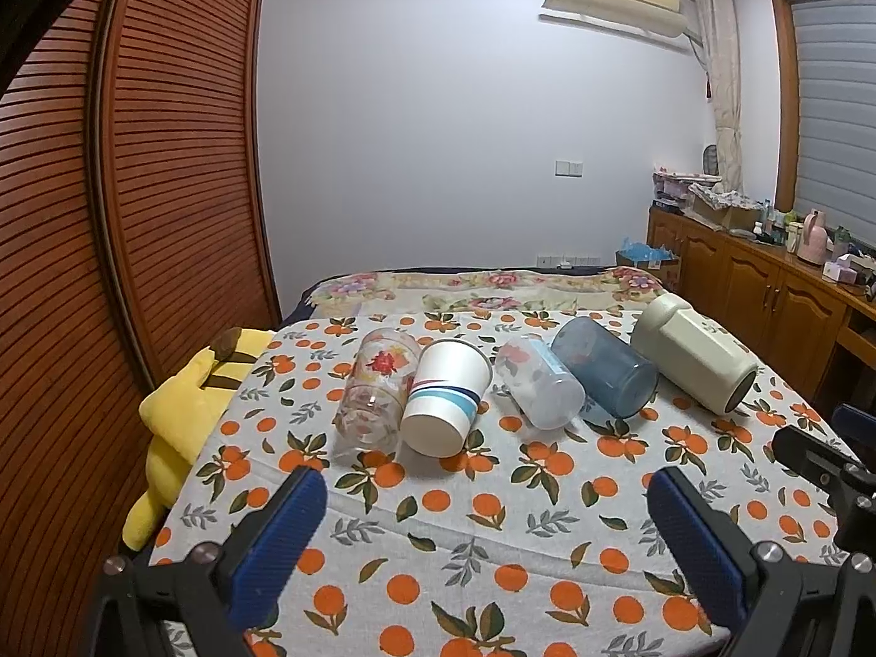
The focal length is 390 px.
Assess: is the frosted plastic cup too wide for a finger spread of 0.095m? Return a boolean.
false
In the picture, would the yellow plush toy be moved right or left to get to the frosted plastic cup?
right
